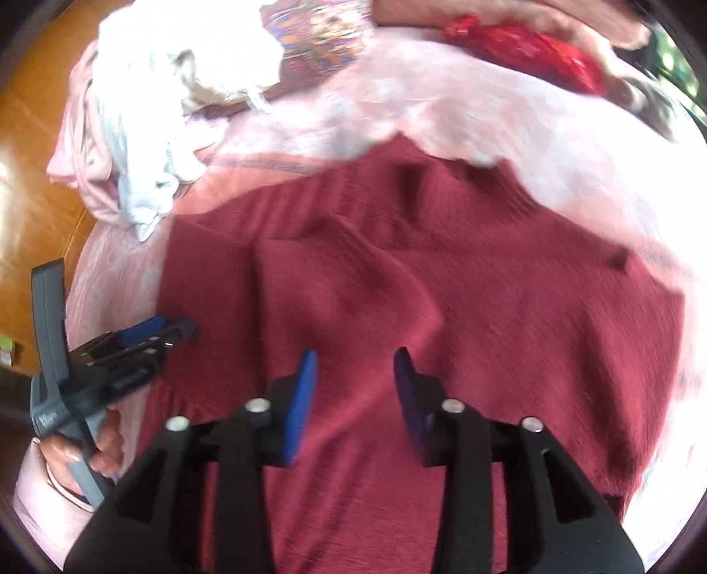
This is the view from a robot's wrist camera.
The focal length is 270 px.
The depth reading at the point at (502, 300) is 16.4 cm.
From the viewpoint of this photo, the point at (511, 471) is 5.8 cm away.
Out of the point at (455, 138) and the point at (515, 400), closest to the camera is the point at (515, 400).
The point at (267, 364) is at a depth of 17.8 cm.
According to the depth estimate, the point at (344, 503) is 14.6 cm from the camera.
